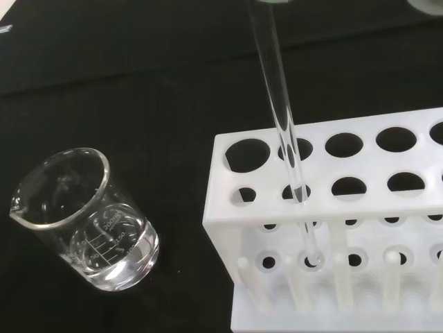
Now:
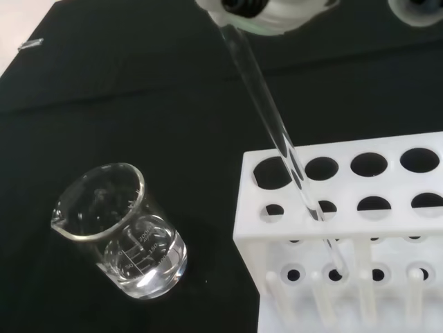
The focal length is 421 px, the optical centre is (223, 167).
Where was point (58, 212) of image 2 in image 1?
[17, 200]
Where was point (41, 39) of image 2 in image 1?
[10, 26]
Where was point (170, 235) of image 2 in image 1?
[140, 224]
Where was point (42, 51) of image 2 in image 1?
[10, 37]
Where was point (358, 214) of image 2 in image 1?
[333, 195]
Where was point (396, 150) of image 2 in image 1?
[372, 129]
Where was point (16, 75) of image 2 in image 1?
out of view
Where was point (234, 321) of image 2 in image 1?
[207, 311]
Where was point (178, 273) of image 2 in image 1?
[150, 263]
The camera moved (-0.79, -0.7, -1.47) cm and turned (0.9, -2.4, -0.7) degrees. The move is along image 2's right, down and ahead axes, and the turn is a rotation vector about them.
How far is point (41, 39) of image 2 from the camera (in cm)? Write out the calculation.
Match in image 1: (10, 26)
Lens distortion: small
Without the rotation = (10, 26) rotated by (-0.9, 2.4, 0.7) degrees = (34, 34)
Disparity in x = 34 - 41 = -7 px, too small to triangulate
Estimated depth ≈ 75.5 cm
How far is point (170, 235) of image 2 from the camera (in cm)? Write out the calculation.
Match in image 1: (140, 224)
Lens distortion: small
Without the rotation = (140, 224) rotated by (-0.9, 2.4, 0.7) degrees = (157, 229)
Disparity in x = 157 - 170 = -13 px
Pixels from centre = 157 - 223 = -66 px
Depth = (focal length · move right - pixels from centre · move ahead) / disparity = (421 · (-0.79) - (-66) · (-1.47)) / (-13) = (-332.59 - 97.02) / (-13) = -429.61 / (-13) = 33.0 cm
